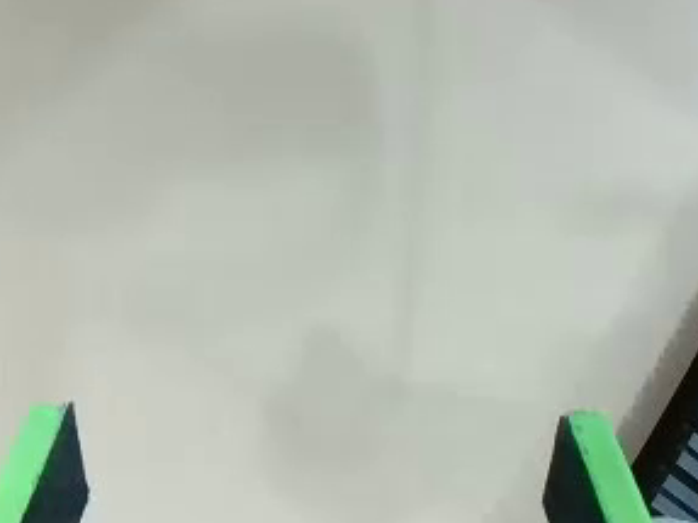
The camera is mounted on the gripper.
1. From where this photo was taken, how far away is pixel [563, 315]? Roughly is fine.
Roughly 0.28 meters
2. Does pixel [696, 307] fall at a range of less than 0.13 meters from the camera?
Nope
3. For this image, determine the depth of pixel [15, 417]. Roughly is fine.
Roughly 0.25 meters
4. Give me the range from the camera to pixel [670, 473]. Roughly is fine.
Roughly 0.27 meters
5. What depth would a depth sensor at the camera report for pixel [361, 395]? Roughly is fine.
Roughly 0.27 meters
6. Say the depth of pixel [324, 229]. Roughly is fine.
Roughly 0.27 meters
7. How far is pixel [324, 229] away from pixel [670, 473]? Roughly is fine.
Roughly 0.14 meters
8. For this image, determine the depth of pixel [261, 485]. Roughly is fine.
Roughly 0.26 meters
